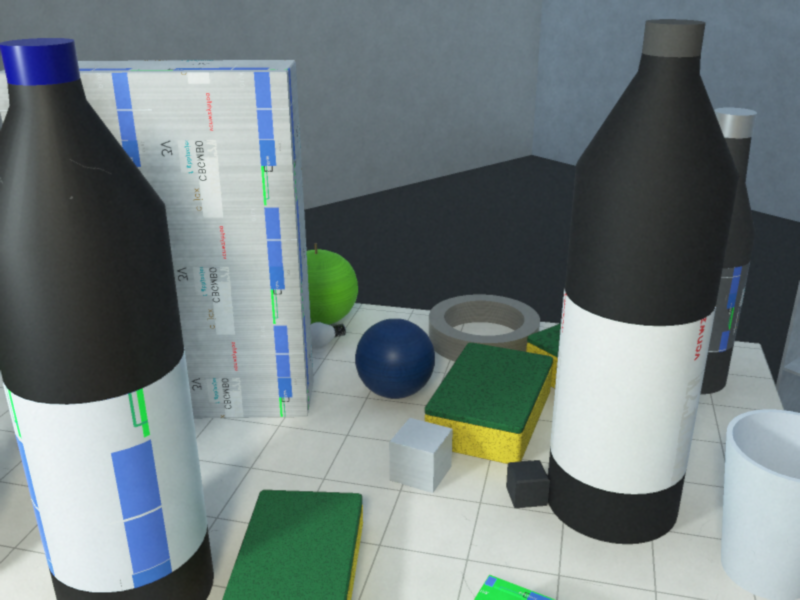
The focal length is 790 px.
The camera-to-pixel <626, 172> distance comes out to 16.3 inches.
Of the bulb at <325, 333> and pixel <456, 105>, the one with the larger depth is pixel <456, 105>.
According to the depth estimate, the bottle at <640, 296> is 17.1 inches from the camera.
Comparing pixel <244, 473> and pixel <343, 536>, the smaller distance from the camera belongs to pixel <343, 536>.
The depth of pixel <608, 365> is 18.0 inches.
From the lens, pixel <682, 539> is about 20.0 inches away.
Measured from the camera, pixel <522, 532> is 20.2 inches away.
